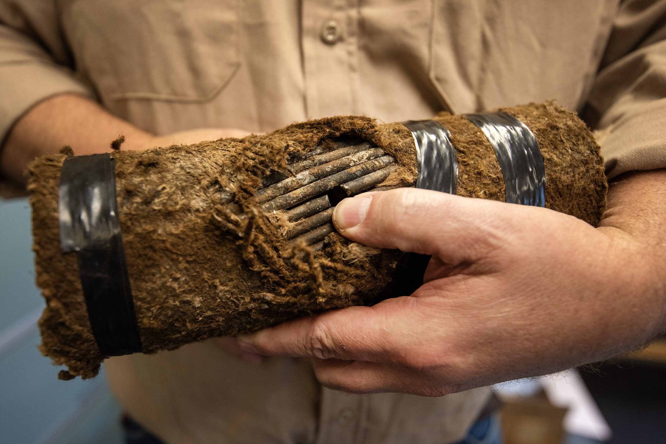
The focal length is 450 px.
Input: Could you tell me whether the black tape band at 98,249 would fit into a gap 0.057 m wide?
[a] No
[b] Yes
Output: [b]
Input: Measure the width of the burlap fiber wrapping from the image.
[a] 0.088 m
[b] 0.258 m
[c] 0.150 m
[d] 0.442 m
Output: [a]
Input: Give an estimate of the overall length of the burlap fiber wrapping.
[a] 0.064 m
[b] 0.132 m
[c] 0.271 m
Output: [c]
